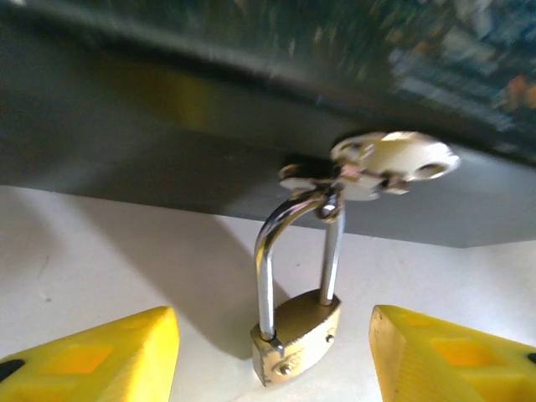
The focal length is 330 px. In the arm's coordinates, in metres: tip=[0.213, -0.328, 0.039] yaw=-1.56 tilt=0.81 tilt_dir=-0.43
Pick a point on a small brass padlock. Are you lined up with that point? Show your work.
Small brass padlock: at (297, 339)
Where the gripper would land if lowered straight down: (271, 322)
Gap right in the picture ≈ 0.007 m
Gap up in the picture ≈ -0.004 m
Picture right, in the arm's axes = (cos(yaw), sin(yaw)) = (cos(-1.56), sin(-1.56)) = (0.011, -1.000)
Picture up, in the arm's axes = (-sin(yaw), cos(yaw)) = (1.000, 0.011)
Move = gap right × picture right + gap up × picture up = 0.007 × (0.011, -1.000) + (-0.004) × (1.000, 0.011) = (-0.004, -0.007) m
Target = tip + move = (0.213, -0.328) + (-0.004, -0.007) = (0.209, -0.335) m
Length of the move = √((-0.004)² + (-0.007)²) = 0.008 m
Lined up (within 0.02 m)? 0.008 < 0.02, so yes
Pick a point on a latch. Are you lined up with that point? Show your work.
Latch: at (368, 163)
Where the gripper would land if lowered straight down: (271, 322)
Gap right in the picture ≈ -0.004 m
Gap up in the picture ≈ 0.030 m
Picture right, in the arm's axes = (cos(yaw), sin(yaw)) = (cos(-1.56), sin(-1.56)) = (0.011, -1.000)
Picture up, in the arm's axes = (-sin(yaw), cos(yaw)) = (1.000, 0.011)
Move = gap right × picture right + gap up × picture up = -0.004 × (0.011, -1.000) + 0.030 × (1.000, 0.011) = (0.030, 0.004) m
Target = tip + move = (0.213, -0.328) + (0.030, 0.004) = (0.243, -0.324) m
Length of the move = √(0.030² + 0.004²) = 0.030 m
Lined up (within 0.02 m)? 0.030 ≥ 0.02, so no
